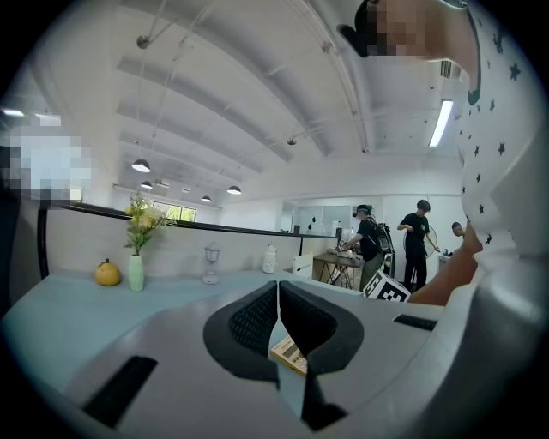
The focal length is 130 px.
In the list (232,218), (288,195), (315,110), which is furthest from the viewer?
(232,218)

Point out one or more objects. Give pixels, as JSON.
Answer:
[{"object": "calculator", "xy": [290, 353]}]

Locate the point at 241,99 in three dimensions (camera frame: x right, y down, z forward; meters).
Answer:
(-0.746, -2.602, 2.219)

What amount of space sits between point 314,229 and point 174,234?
17.881 feet

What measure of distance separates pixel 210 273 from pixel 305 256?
84.2cm

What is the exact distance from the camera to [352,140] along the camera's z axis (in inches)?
116.54

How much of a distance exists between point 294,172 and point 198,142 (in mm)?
3428

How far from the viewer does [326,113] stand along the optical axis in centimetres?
232.5

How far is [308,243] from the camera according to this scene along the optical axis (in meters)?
1.523

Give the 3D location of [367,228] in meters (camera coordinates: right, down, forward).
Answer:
(1.122, 0.132, 1.384)

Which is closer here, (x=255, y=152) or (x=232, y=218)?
(x=255, y=152)

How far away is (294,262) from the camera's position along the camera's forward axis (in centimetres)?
98.0

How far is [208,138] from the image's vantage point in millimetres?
3564

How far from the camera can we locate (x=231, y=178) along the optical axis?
5.659 metres

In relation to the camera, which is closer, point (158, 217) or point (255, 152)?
point (158, 217)

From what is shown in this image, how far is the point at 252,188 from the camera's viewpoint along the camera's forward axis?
5787mm

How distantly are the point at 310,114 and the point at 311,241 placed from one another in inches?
111.04

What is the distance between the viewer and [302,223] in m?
5.841
